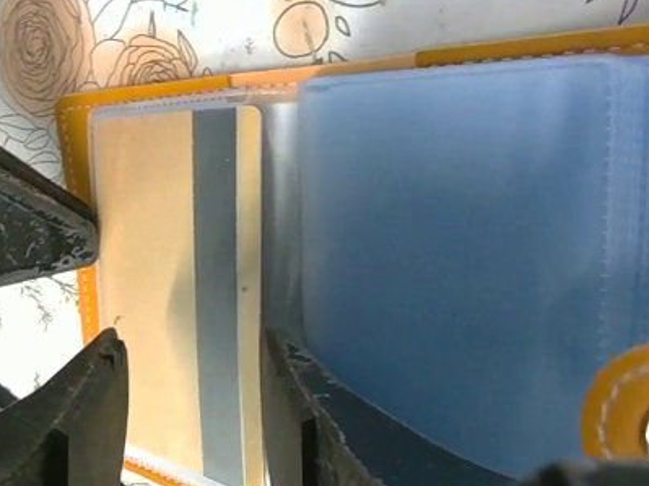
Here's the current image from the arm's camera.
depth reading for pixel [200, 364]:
15.9 cm
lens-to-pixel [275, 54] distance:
15.0 cm
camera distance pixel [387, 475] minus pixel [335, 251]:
-5.7 cm
